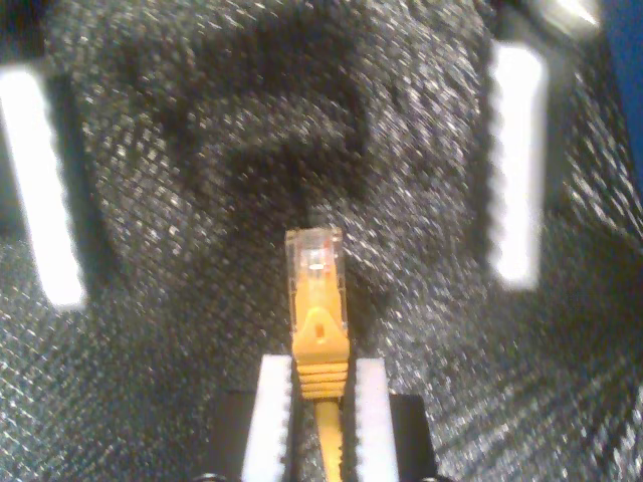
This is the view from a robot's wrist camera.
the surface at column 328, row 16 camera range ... 0.409 metres
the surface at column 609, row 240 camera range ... 0.410 metres
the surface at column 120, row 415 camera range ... 0.390 metres
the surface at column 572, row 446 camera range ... 0.393 metres
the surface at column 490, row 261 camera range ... 0.406 metres
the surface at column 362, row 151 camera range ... 0.407 metres
